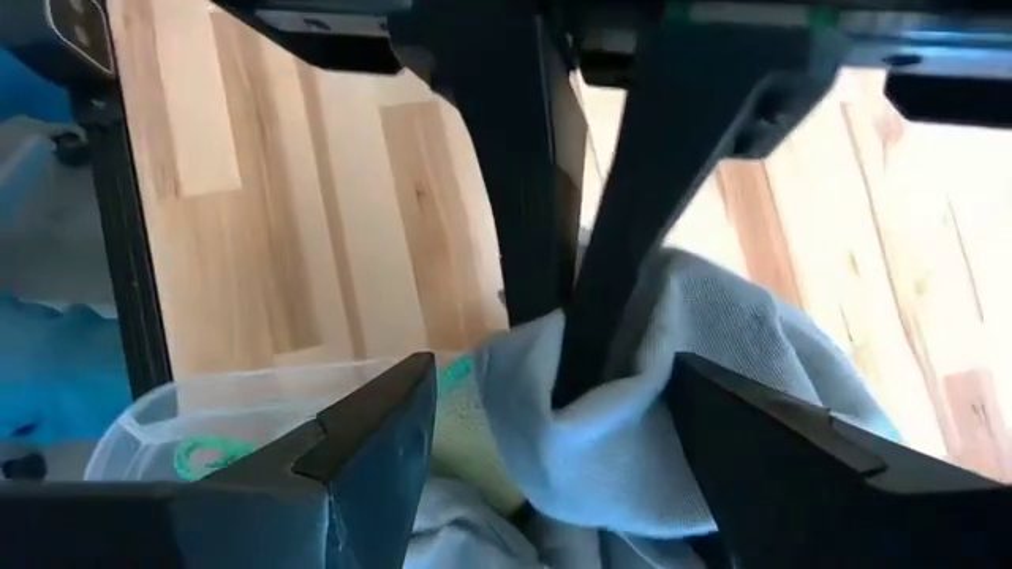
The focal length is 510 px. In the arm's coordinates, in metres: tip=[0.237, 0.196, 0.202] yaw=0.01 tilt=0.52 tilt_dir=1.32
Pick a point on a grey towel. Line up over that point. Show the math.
Grey towel: at (731, 320)
Where the gripper would land: (561, 376)
Offset right in the picture ≈ 0.036 m
Offset up in the picture ≈ 0.013 m
Picture right, in the arm's axes = (cos(yaw), sin(yaw)) = (cos(0.01), sin(0.01)) = (1.000, 0.010)
Picture up, in the arm's axes = (-sin(yaw), cos(yaw)) = (-0.010, 1.000)
Move = offset right × picture right + offset up × picture up = 0.036 × (1.000, 0.010) + 0.013 × (-0.010, 1.000) = (0.036, 0.013) m
New position = tip + move = (0.237, 0.196) + (0.036, 0.013) = (0.273, 0.209) m
Distance to move = √(0.036² + 0.013²) = 0.038 m
Lined up before moving (within 0.02 m)? 0.038 ≥ 0.02, so no
